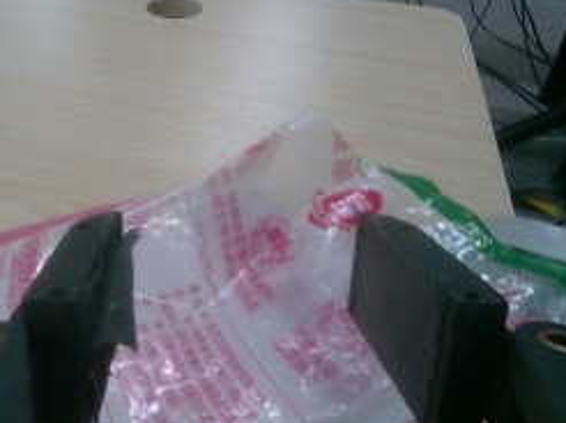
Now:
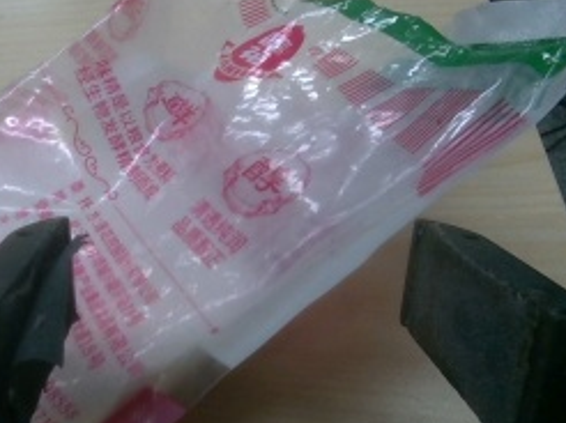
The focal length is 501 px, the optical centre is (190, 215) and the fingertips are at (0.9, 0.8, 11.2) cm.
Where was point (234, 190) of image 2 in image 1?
[329, 326]
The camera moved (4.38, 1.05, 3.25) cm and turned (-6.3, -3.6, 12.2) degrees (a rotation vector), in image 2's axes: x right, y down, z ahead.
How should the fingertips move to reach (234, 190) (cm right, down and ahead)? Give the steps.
In image 1: (329, 326)
Lens distortion: small
Corrected for the turn = (329, 326) rotated by (6.3, 3.6, -12.2) degrees = (376, 236)
Shift in x = 376 - 234 = 142 px
Pixels from centre = 376 - 190 = 186 px
Depth = (focal length * move right - pixels from centre * move ahead) / shift = (501 * 4.38 - 186 * 3.25) / 142 = (2194.38 - 604.5) / 142 = 1589.88 / 142 = 11.2 cm
Right of the camera = (x - centre x) * depth / focal length = (234 - 190) * 11.2 / 501 = 1.0 cm
Down from the camera = (y - centre y) * depth / focal length = (190 - 215) * 11.2 / 501 = -0.6 cm
Offset = (right, down, depth) - fingertips = (1.0, -0.6, 11.2) - (0.9, 0.8, 11.2) = (0.1, -1.4, 0.0) cm
Is that point where the fingertips would close? maybe
